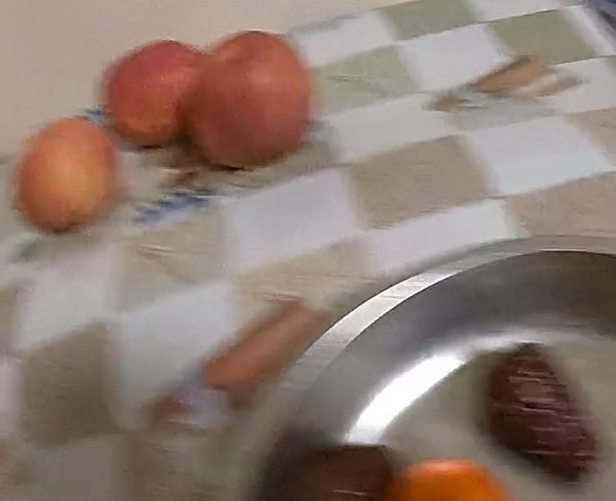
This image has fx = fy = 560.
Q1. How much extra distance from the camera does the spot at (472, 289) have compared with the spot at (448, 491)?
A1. 5.4 cm

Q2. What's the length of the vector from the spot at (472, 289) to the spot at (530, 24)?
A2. 26.1 cm

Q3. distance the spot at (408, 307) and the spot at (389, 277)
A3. 3.7 cm

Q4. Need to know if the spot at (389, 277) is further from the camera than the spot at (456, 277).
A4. Yes

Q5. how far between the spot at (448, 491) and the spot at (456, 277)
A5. 8.3 cm

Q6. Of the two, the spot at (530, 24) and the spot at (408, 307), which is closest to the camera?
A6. The spot at (408, 307)

